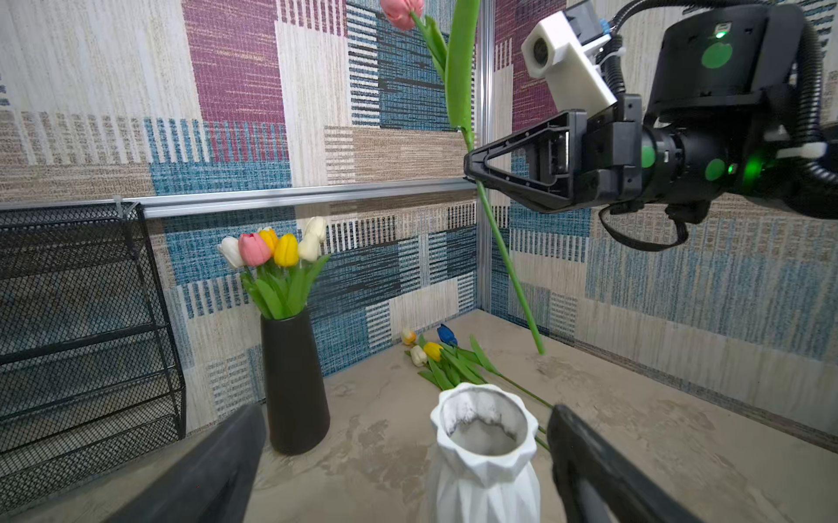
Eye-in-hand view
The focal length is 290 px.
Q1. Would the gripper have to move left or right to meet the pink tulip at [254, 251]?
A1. Easy: left.

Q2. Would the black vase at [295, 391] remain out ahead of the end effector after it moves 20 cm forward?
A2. yes

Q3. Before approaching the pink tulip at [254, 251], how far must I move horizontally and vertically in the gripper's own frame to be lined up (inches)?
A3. To line the gripper up with the pink tulip at [254, 251] in its own frame, it should move 7.6 in left and 3.5 in down.

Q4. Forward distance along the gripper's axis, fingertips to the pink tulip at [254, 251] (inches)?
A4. The pink tulip at [254, 251]: 11.6 in.

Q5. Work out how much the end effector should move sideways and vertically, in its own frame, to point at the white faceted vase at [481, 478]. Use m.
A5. To line the gripper up with the white faceted vase at [481, 478] in its own frame, it should move 0.048 m right and 0.102 m down.

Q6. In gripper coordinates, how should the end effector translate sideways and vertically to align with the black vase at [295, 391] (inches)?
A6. Aligning the claw with the black vase at [295, 391] in the gripper's own frame takes 6.3 in left and 11.4 in down.

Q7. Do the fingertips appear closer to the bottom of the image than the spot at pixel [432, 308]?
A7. Yes.

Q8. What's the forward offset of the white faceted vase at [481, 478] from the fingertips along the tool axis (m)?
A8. Roughly 0.037 m ahead of the tips.

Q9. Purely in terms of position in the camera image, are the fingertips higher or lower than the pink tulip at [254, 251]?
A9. The fingertips are lower in the camera image.

